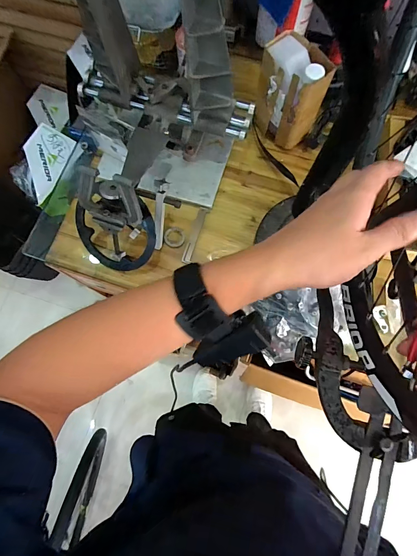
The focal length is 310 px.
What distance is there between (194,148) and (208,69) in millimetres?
213

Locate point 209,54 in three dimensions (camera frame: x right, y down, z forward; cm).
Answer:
(0.1, -36.2, 50.1)

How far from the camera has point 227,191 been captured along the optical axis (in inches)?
28.51

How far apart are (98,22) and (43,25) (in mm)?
1186

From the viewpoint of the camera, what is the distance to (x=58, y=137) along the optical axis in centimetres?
118.3

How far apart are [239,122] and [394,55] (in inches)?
17.21

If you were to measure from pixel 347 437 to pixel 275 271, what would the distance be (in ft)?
0.507

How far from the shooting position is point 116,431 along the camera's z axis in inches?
50.97

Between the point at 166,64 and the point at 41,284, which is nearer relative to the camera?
the point at 166,64

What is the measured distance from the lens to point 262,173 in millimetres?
730

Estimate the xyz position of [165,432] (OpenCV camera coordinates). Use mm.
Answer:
(-80, 285, 569)

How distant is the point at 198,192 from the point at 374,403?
555 millimetres

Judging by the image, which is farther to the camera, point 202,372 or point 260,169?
point 202,372

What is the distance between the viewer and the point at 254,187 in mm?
723

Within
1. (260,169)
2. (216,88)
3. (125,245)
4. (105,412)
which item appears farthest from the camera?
(105,412)

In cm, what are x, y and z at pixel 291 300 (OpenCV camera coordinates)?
(15.9, 4.4, 59.4)

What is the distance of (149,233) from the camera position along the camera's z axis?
612 millimetres

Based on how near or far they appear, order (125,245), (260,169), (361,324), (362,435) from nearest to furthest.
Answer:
(362,435) → (361,324) → (125,245) → (260,169)

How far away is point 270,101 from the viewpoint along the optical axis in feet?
2.162

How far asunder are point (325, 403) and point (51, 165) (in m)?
1.261

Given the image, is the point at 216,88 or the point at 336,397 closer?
the point at 336,397

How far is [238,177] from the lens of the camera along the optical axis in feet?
2.419

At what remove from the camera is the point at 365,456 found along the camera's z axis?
0.252 meters
